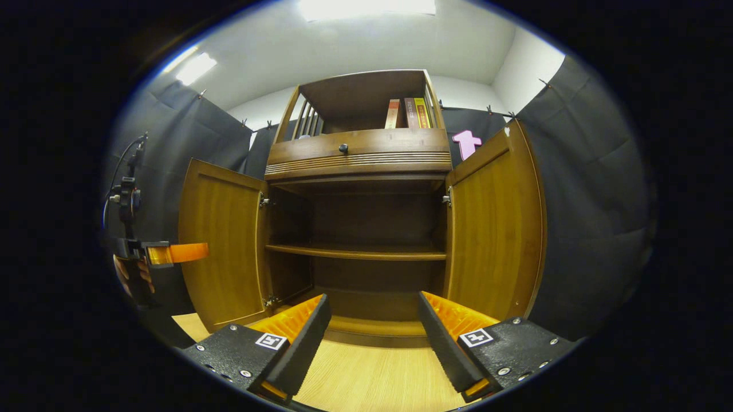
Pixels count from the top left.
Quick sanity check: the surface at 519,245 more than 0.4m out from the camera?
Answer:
Nope.
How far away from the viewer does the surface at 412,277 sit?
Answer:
0.776m.
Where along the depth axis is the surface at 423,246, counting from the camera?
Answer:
0.677m.
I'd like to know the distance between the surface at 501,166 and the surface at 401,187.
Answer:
0.416m.
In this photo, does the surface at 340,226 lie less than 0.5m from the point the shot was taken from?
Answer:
Nope.
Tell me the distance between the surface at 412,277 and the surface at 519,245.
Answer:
0.687m.
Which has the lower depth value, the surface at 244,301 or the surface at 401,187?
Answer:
The surface at 244,301.
